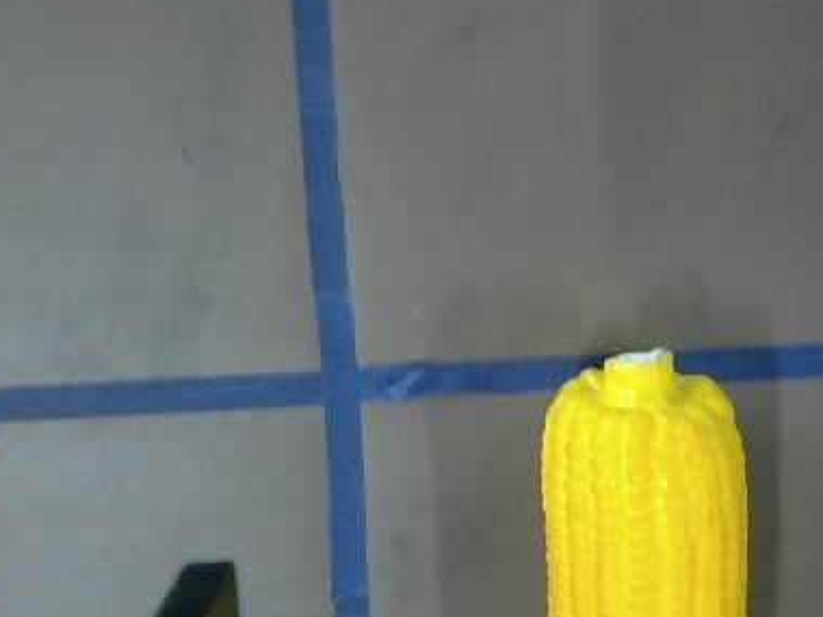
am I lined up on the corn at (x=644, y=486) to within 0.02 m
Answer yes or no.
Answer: no
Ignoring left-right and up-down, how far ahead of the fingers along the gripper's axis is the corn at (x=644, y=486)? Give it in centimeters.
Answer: 7.7 cm
